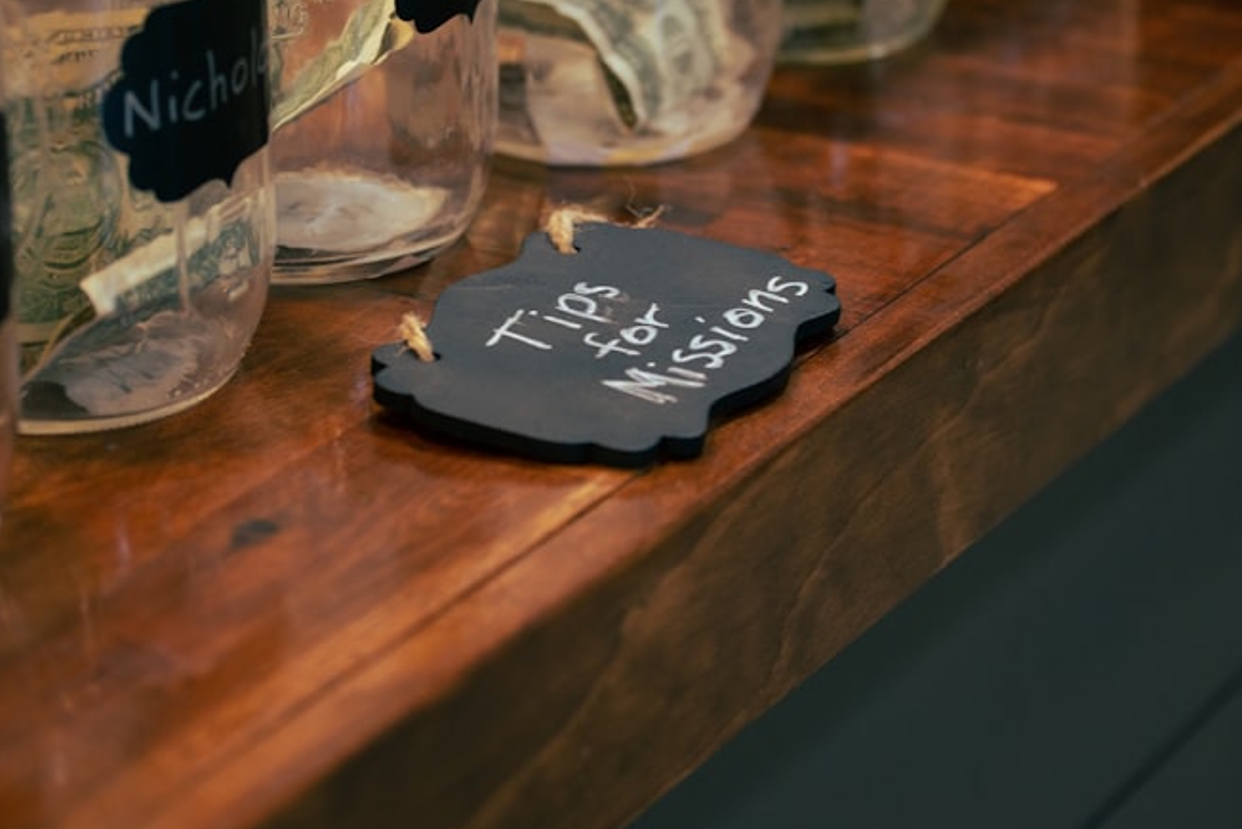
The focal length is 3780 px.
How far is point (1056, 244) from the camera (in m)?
1.06
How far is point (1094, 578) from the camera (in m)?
1.26
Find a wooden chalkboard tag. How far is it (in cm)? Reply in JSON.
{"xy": [608, 345], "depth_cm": 97.0}
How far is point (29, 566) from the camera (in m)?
0.87
